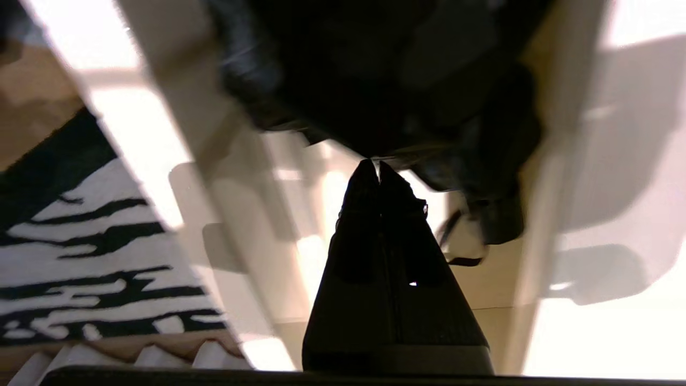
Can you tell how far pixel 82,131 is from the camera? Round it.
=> Its depth is about 0.57m.
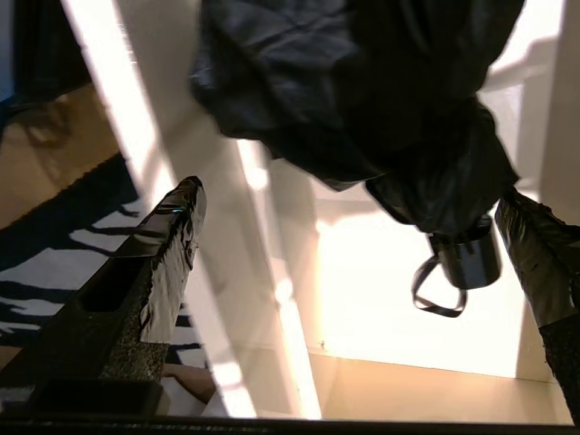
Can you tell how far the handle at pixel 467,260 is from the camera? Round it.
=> Its depth is about 0.24m.
